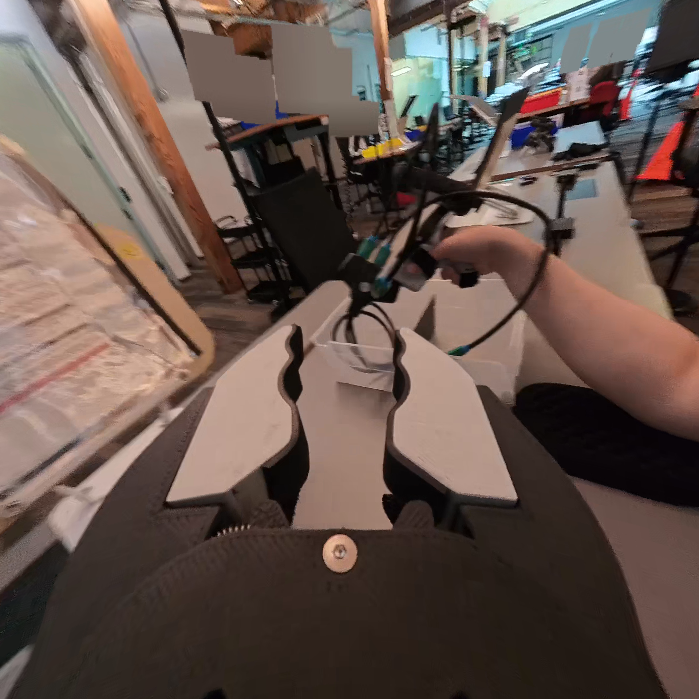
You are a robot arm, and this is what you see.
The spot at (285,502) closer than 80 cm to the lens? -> Yep
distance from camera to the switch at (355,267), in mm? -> Approx. 443 mm
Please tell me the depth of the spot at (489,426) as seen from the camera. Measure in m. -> Approx. 0.078 m
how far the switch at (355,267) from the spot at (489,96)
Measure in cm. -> Approx. 645.2 cm
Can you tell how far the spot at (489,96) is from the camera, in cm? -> Approx. 487.4 cm
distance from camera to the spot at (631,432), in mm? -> Approx. 323 mm
